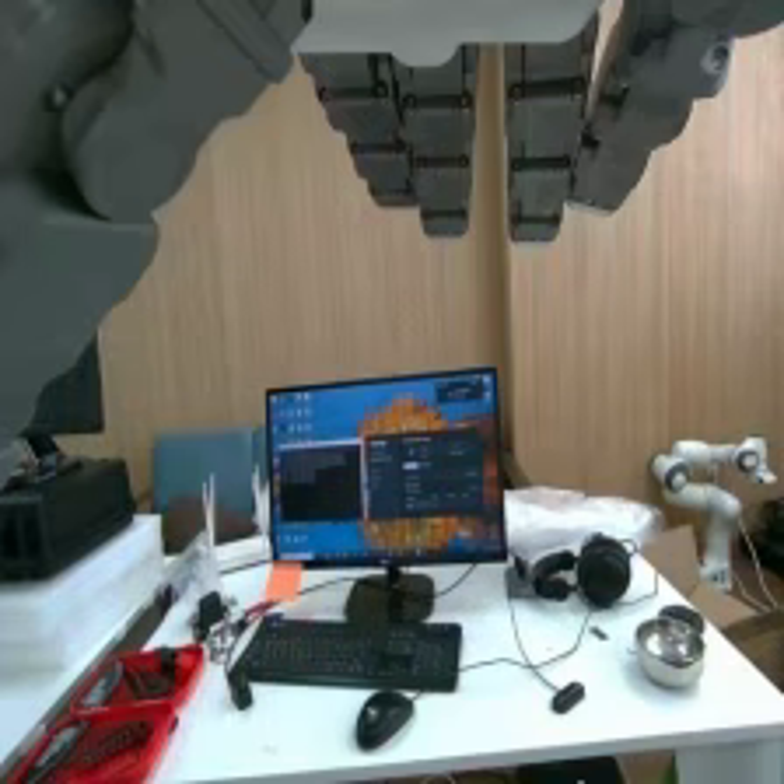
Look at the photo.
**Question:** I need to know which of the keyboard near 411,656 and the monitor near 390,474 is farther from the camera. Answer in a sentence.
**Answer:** Between the keyboard near 411,656 and the monitor near 390,474, the object deeper in the scene is the monitor.

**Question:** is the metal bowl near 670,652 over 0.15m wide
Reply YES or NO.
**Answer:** NO

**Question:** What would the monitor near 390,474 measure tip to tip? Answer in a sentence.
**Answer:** The estimate for the length of the monitor near 390,474 is 0.534m.

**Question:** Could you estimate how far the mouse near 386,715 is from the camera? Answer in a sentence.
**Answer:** The camera is separated from the mouse near 386,715 by 0.766m.

